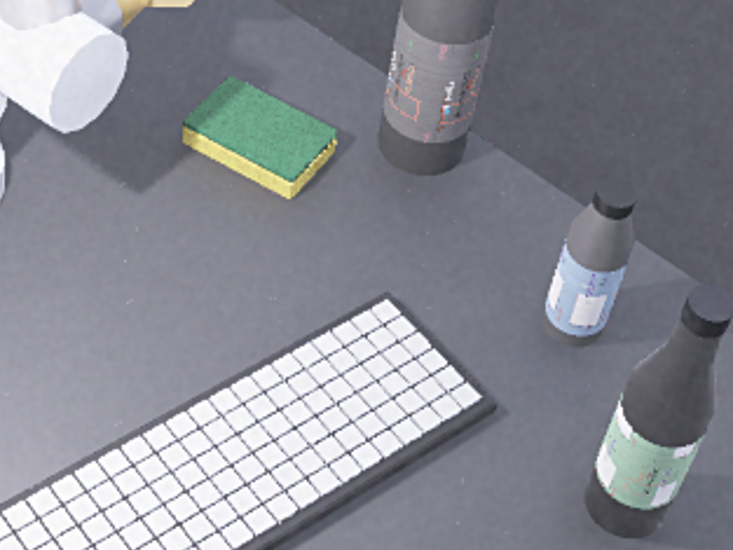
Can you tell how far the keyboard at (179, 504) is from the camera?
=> 114 centimeters.
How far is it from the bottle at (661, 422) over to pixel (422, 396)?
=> I'd say 21 centimeters.
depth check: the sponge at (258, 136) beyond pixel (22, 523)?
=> yes
